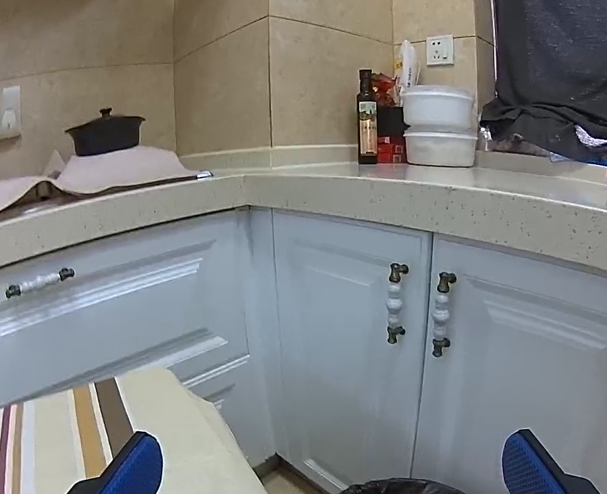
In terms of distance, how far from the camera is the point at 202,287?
2.536 feet

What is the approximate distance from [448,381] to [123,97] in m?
1.150

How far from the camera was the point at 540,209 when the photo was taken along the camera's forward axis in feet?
1.257

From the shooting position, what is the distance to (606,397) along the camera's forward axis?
36.8cm

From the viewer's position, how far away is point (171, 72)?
47.70 inches

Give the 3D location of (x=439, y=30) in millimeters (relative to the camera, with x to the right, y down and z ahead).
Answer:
(358, -620, 1010)

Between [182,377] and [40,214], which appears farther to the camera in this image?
[182,377]

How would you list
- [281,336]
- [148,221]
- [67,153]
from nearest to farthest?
1. [148,221]
2. [281,336]
3. [67,153]

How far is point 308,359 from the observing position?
781 mm

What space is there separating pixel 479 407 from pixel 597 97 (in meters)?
0.806

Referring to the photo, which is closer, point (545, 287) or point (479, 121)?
point (545, 287)

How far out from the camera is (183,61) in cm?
115.0

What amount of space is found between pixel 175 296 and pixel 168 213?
0.155 metres

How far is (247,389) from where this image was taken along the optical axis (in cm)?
88.1

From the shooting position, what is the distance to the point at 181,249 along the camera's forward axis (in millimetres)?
730

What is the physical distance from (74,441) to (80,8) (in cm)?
118.3

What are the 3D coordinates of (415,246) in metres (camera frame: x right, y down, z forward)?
(0.150, -0.003, 0.549)

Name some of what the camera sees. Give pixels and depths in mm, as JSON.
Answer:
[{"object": "big desk", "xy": [502, 207], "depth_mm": 416}, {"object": "striped cloth", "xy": [16, 492], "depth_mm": 278}, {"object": "black pot", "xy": [105, 132], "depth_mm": 827}, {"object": "dark bottle", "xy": [367, 119], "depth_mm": 952}]
